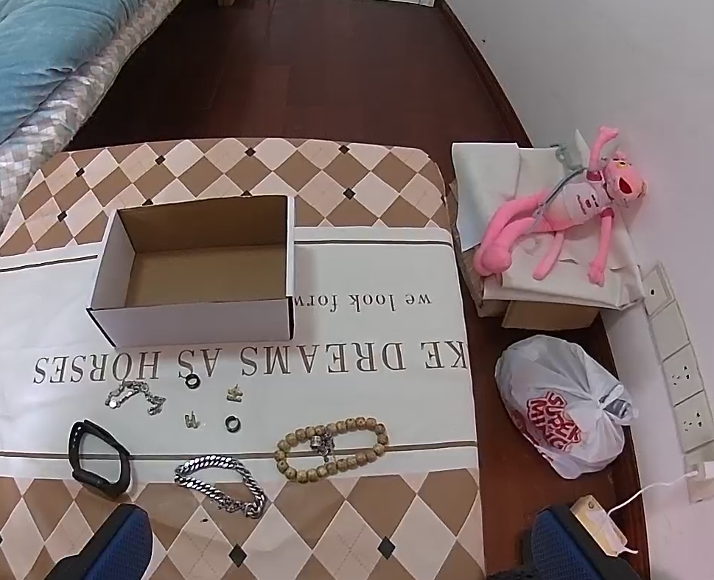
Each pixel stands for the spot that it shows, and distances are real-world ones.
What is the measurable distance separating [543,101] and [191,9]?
181.2 cm

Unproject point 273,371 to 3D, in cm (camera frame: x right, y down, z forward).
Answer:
(-7.5, 7.2, 40.1)

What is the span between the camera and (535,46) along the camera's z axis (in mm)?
1203

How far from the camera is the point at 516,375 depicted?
0.800 m

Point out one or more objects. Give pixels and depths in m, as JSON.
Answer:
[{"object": "whole bag", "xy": [564, 404], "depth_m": 0.711}]

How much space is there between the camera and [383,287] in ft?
1.528

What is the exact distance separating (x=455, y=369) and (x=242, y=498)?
22.7 cm

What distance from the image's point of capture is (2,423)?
1.101ft

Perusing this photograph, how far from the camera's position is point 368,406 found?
0.391m

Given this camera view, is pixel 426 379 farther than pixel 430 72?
No

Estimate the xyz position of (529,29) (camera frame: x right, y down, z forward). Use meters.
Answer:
(0.544, -0.866, 1.217)

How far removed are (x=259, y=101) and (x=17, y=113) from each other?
3.139ft

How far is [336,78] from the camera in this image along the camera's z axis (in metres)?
1.536

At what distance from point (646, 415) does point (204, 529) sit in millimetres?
825

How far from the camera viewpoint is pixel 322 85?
1.497m

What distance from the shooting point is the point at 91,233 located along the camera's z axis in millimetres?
476

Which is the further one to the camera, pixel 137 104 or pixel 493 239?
pixel 137 104
